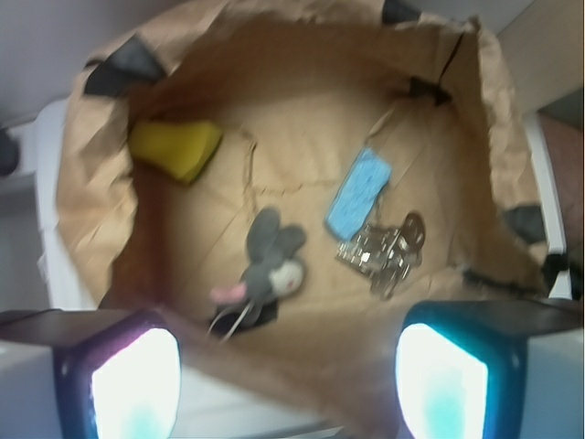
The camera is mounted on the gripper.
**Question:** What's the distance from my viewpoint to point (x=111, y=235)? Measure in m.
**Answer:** 0.129 metres.

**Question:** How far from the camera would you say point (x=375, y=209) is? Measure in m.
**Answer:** 0.249 metres.

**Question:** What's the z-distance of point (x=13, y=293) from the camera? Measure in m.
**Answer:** 0.239 metres.

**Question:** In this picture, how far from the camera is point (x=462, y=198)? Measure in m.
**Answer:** 0.238 metres.

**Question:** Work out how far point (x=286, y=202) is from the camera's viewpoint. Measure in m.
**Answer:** 0.247 metres.

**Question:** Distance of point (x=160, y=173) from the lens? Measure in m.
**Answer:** 0.235 metres.

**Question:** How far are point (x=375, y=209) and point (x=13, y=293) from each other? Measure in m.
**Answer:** 0.316 metres.

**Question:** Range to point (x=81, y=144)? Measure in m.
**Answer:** 0.130 metres.

